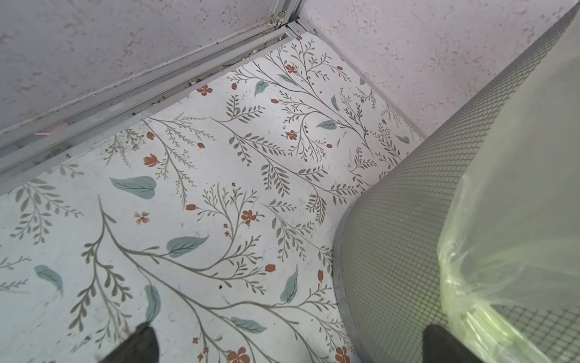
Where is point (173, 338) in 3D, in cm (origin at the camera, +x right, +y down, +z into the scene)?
(-8.2, 10.4, 20.0)

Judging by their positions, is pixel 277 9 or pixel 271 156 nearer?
pixel 271 156

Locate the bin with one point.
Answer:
(416, 215)

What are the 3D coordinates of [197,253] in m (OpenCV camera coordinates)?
(-0.075, 0.055, 0.232)

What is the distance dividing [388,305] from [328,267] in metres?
0.07

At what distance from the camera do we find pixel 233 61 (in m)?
0.35

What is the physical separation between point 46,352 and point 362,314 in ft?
0.70

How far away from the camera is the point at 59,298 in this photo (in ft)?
0.61

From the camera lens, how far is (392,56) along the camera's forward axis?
17.86 inches

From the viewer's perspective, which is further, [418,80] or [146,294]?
[418,80]

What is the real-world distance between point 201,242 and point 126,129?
11.8cm

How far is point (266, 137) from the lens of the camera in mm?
317

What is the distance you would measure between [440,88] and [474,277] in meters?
0.40

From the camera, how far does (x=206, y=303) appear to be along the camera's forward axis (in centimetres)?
21.8

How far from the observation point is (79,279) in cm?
19.5

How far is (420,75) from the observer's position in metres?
0.45

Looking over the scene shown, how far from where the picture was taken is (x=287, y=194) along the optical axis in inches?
11.56

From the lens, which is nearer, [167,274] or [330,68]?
[167,274]
